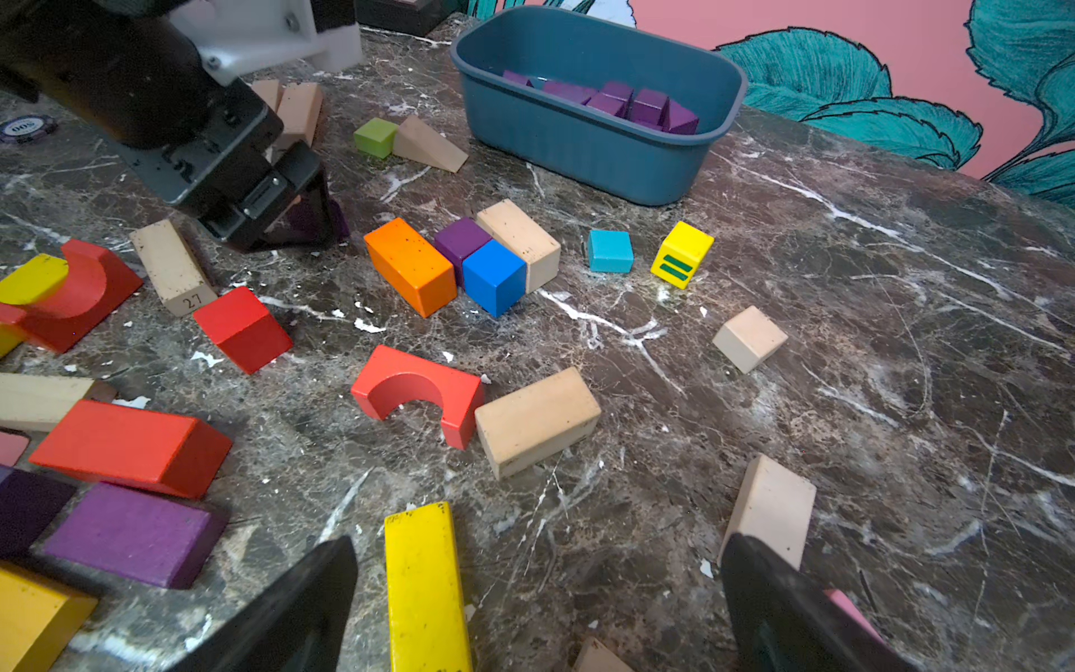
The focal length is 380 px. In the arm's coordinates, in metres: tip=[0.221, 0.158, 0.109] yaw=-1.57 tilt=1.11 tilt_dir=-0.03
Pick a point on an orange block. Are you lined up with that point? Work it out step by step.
Orange block: pixel (416, 269)
Where the gripper would land if lowered straight down: (517, 602)
Gap right in the picture ≈ -0.071 m
Gap up in the picture ≈ 0.163 m
Picture right, in the arm's axes = (cos(yaw), sin(yaw)) = (cos(-1.57), sin(-1.57)) = (0.001, -1.000)
Picture up, in the arm's axes = (-sin(yaw), cos(yaw)) = (1.000, 0.001)
Move = gap right × picture right + gap up × picture up = -0.071 × (0.001, -1.000) + 0.163 × (1.000, 0.001) = (0.163, 0.071) m
Goal = tip + move = (0.221, 0.158) + (0.163, 0.071) = (0.384, 0.229) m
Length of the move = √(0.163² + 0.071²) = 0.178 m
Lined up (within 0.02 m)? 0.178 ≥ 0.02, so no
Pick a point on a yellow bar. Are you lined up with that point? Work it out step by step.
Yellow bar: pixel (427, 621)
Where the gripper would land if lowered straight down: (517, 602)
Gap right in the picture ≈ -0.037 m
Gap up in the picture ≈ -0.008 m
Picture right, in the arm's axes = (cos(yaw), sin(yaw)) = (cos(-1.57), sin(-1.57)) = (0.001, -1.000)
Picture up, in the arm's axes = (-sin(yaw), cos(yaw)) = (1.000, 0.001)
Move = gap right × picture right + gap up × picture up = -0.037 × (0.001, -1.000) + (-0.008) × (1.000, 0.001) = (-0.008, 0.037) m
Goal = tip + move = (0.221, 0.158) + (-0.008, 0.037) = (0.213, 0.195) m
Length of the move = √((-0.008)² + 0.037²) = 0.038 m
Lined up (within 0.02 m)? 0.038 ≥ 0.02, so no
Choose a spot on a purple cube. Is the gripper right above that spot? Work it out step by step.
Purple cube: pixel (129, 533)
Where the gripper would land if lowered straight down: (517, 602)
Gap right in the picture ≈ -0.172 m
Gap up in the picture ≈ 0.019 m
Picture right, in the arm's axes = (cos(yaw), sin(yaw)) = (cos(-1.57), sin(-1.57)) = (0.001, -1.000)
Picture up, in the arm's axes = (-sin(yaw), cos(yaw)) = (1.000, 0.001)
Move = gap right × picture right + gap up × picture up = -0.172 × (0.001, -1.000) + 0.019 × (1.000, 0.001) = (0.019, 0.172) m
Goal = tip + move = (0.221, 0.158) + (0.019, 0.172) = (0.240, 0.330) m
Length of the move = √(0.019² + 0.172²) = 0.173 m
Lined up (within 0.02 m)? 0.173 ≥ 0.02, so no
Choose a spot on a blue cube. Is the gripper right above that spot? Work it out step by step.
Blue cube: pixel (494, 271)
Where the gripper would land if lowered straight down: (517, 602)
Gap right in the picture ≈ -0.022 m
Gap up in the picture ≈ 0.163 m
Picture right, in the arm's axes = (cos(yaw), sin(yaw)) = (cos(-1.57), sin(-1.57)) = (0.001, -1.000)
Picture up, in the arm's axes = (-sin(yaw), cos(yaw)) = (1.000, 0.001)
Move = gap right × picture right + gap up × picture up = -0.022 × (0.001, -1.000) + 0.163 × (1.000, 0.001) = (0.163, 0.022) m
Goal = tip + move = (0.221, 0.158) + (0.163, 0.022) = (0.384, 0.180) m
Length of the move = √(0.163² + 0.022²) = 0.164 m
Lined up (within 0.02 m)? 0.164 ≥ 0.02, so no
